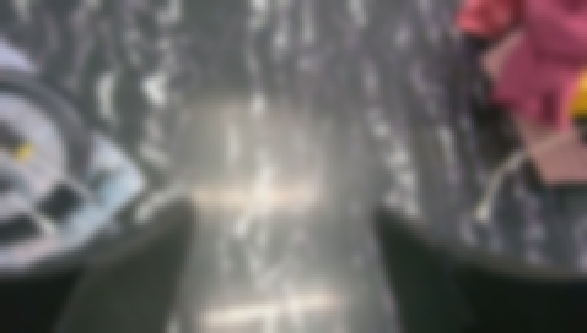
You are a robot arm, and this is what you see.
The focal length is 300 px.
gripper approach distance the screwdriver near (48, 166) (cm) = 7.8
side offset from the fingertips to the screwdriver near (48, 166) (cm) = left 19.8
